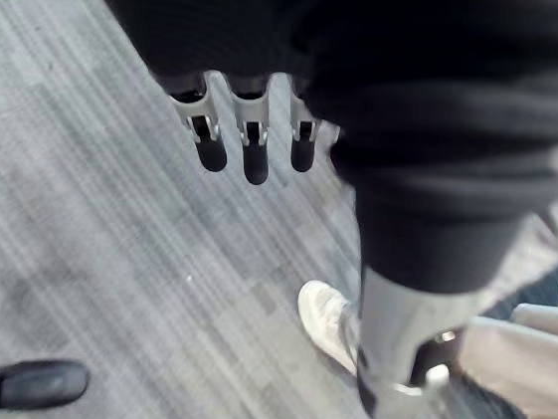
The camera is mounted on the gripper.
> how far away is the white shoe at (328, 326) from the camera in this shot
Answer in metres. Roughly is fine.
Around 0.62m.
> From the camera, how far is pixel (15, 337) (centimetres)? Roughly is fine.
Around 46cm.
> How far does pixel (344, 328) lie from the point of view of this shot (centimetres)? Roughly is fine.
Around 60cm.
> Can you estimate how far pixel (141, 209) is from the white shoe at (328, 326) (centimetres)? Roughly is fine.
Around 44cm.
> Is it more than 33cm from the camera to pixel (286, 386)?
Yes.
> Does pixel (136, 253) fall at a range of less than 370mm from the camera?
No.
